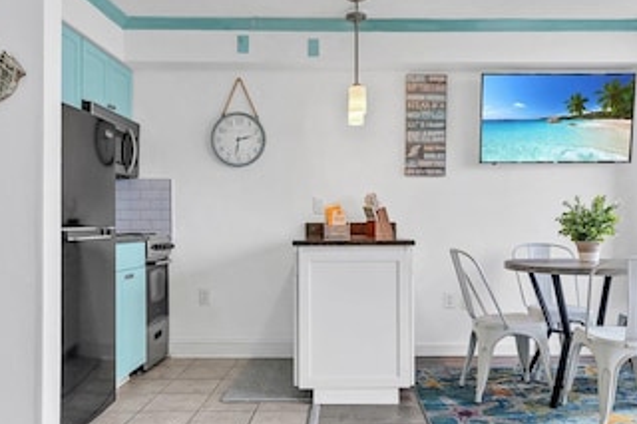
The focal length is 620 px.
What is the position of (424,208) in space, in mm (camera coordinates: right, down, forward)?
(834, -28, 4771)

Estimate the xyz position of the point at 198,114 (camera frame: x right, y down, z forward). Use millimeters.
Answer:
(-908, -743, 4844)

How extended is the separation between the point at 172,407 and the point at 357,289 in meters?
1.22

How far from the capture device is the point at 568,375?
3372 mm

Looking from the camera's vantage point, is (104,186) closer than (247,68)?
Yes

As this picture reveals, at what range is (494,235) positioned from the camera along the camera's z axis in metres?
4.73

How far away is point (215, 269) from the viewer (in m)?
4.82

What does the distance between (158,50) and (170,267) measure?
5.27ft

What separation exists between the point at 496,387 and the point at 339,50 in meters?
2.59

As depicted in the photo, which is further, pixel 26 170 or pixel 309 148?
pixel 309 148

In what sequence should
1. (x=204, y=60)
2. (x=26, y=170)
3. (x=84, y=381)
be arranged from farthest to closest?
(x=204, y=60) > (x=84, y=381) > (x=26, y=170)

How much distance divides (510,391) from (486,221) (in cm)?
146

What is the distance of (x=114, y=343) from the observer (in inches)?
138

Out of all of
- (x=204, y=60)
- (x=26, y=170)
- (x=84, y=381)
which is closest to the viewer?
(x=26, y=170)

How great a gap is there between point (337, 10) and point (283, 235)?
1.69m

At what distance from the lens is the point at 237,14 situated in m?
4.49

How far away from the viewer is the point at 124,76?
185 inches

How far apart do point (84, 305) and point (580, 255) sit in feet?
8.90

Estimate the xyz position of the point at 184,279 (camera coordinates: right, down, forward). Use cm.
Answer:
(-102, 52, 483)

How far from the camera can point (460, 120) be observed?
15.6 feet

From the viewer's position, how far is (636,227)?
15.3 feet

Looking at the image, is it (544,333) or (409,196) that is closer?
(544,333)

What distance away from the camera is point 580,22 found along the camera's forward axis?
14.6 feet
